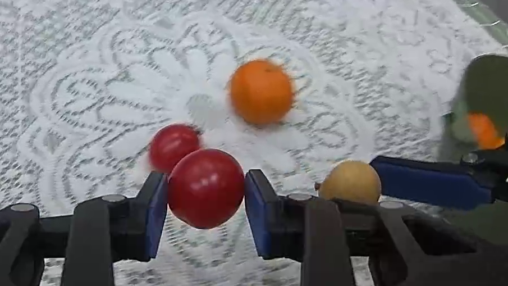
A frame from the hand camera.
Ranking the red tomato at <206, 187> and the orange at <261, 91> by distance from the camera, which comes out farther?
Measured from the camera, the farther of the red tomato at <206, 187> and the orange at <261, 91> is the orange.
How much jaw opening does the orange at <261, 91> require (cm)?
The physical width of the orange at <261, 91> comes out to 4.6cm.
